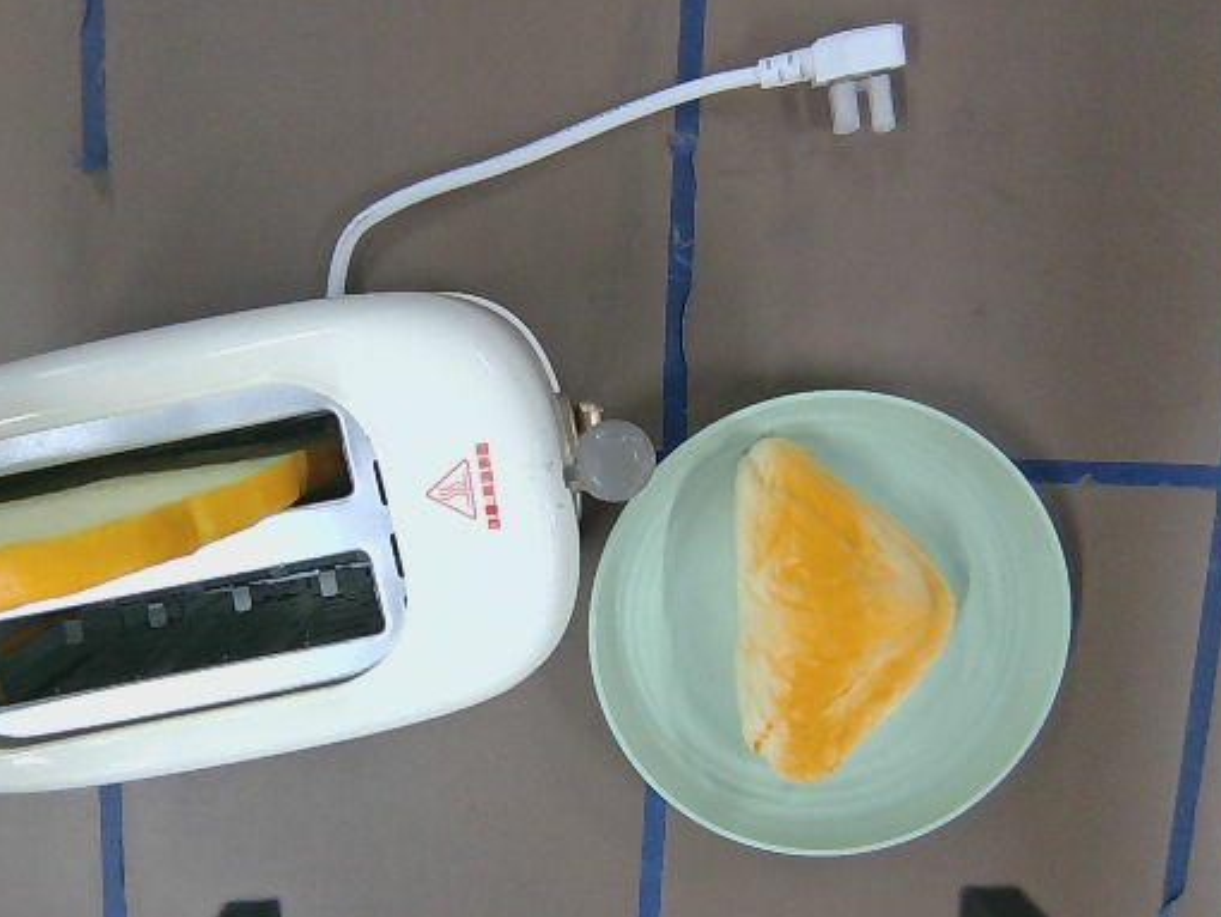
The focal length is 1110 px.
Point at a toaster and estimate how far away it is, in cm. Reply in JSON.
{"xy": [396, 599], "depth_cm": 32.4}
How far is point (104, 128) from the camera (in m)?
0.450
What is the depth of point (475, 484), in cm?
31.2
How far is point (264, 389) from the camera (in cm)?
31.1
